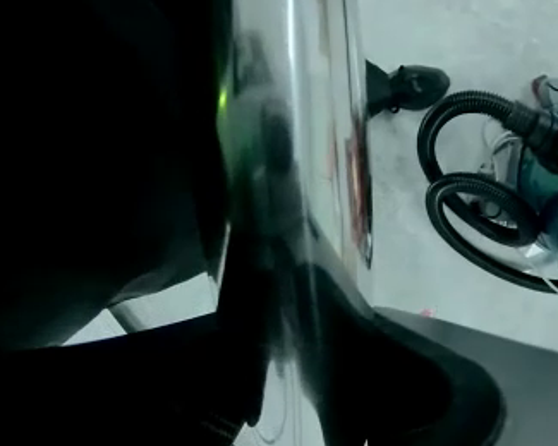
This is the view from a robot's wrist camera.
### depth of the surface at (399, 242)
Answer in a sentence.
It's roughly 66.5 centimeters from the lens.

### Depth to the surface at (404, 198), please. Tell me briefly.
Somewhere near 62.6 centimeters.

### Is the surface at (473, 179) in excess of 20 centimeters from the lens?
Yes.

